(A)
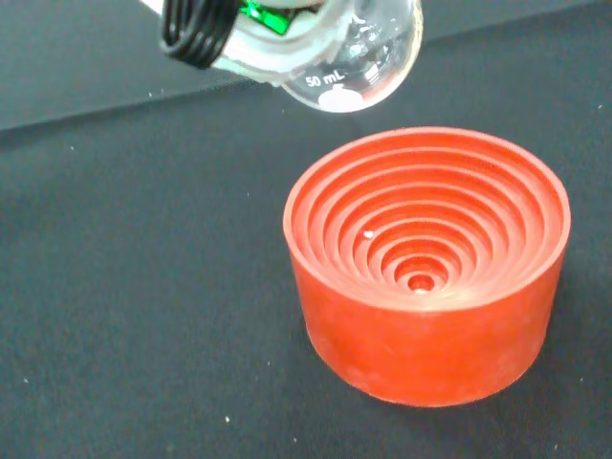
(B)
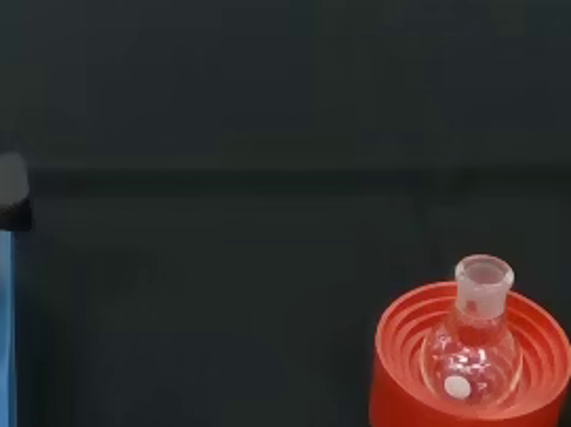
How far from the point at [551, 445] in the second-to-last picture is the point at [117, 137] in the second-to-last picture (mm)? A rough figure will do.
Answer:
In the real scene, the point at [117, 137] in the second-to-last picture and the point at [551, 445] in the second-to-last picture are separated by 286 mm, point to point.
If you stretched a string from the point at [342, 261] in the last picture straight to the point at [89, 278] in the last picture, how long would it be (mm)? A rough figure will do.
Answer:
Straight-line distance, the point at [342, 261] in the last picture to the point at [89, 278] in the last picture: 146 mm.
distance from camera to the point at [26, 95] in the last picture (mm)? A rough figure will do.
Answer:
The z-distance from the camera to the point at [26, 95] in the last picture is 864 mm.
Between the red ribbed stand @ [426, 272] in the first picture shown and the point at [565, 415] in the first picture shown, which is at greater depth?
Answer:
Of the red ribbed stand @ [426, 272] in the first picture shown and the point at [565, 415] in the first picture shown, the one farther from the camera is the red ribbed stand @ [426, 272] in the first picture shown.
